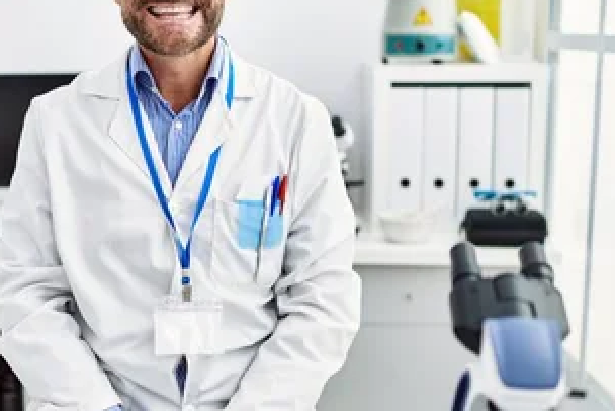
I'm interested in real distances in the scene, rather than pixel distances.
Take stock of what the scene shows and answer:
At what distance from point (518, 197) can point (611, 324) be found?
14.5 inches

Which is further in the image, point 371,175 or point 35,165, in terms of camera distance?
point 371,175

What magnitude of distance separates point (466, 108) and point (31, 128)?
126cm

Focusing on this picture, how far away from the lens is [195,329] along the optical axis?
171 centimetres

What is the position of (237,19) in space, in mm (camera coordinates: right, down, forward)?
(-200, -531, 2990)

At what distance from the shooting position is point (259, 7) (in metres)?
2.99

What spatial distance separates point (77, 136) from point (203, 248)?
30cm

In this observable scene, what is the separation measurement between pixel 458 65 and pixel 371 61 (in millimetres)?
360

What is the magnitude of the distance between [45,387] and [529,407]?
3.25 feet

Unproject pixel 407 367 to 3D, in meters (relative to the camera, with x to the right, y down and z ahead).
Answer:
(0.24, 0.40, 2.59)

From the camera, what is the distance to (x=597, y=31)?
253cm

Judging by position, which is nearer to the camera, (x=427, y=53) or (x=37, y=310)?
(x=37, y=310)

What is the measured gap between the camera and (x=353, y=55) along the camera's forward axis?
3.03 metres

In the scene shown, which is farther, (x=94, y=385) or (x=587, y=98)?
(x=587, y=98)

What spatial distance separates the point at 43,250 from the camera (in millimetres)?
1815

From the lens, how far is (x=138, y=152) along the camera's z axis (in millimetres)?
1790

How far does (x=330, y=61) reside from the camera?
3.03 metres

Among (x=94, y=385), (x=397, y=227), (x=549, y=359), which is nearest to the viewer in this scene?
(x=549, y=359)

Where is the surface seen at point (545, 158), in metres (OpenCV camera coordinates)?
(0.63, -0.12, 2.88)

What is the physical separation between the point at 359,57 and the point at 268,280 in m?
1.35

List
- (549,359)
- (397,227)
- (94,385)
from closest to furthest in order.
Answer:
(549,359), (94,385), (397,227)

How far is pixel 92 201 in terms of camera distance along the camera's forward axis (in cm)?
180

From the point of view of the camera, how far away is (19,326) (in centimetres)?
173
